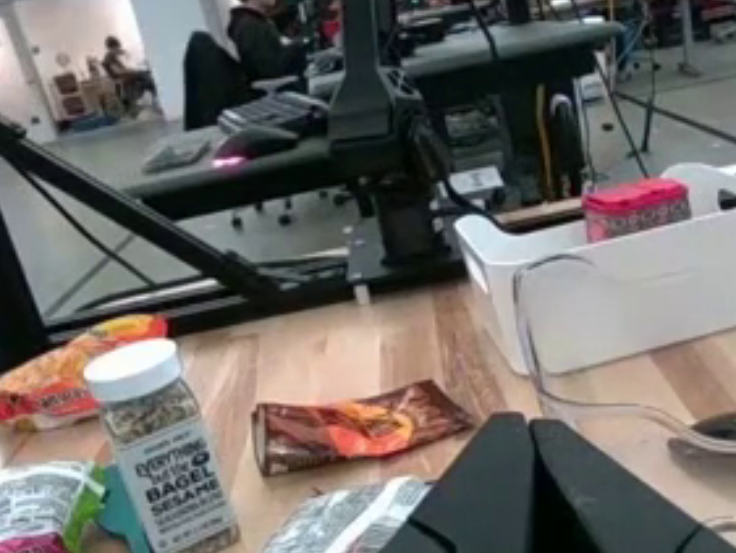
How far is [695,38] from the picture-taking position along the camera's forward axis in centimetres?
487.0

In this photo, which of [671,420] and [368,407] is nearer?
[671,420]

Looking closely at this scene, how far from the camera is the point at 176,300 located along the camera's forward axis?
2.719 ft

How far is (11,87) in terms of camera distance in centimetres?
462.6

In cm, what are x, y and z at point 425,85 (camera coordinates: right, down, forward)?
(8.6, -27.4, 123.1)

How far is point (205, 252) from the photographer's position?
772mm

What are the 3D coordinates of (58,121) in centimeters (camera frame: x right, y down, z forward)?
(-162.3, -81.4, 470.9)

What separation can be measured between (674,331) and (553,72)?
2.571 ft

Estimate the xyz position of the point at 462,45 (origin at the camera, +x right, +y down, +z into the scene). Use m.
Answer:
(0.155, -0.370, 1.372)

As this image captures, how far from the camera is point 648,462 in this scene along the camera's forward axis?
0.421 metres

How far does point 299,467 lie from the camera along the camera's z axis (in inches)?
19.53

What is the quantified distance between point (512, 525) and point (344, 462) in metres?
0.434

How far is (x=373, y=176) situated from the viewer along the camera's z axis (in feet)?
2.445

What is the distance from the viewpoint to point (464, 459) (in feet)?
0.284

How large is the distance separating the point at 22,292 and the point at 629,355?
538 mm

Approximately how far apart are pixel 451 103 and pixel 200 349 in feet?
2.129

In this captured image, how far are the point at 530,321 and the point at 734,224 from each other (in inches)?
5.53

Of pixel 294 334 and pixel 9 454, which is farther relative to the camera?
pixel 294 334

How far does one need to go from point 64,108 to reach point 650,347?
461.4cm

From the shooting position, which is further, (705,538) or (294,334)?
(294,334)

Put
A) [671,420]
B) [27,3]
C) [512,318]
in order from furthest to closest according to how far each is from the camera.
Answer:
[27,3] > [512,318] > [671,420]

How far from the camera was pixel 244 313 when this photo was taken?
78.3cm

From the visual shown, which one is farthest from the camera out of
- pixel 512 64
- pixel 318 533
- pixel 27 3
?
pixel 27 3
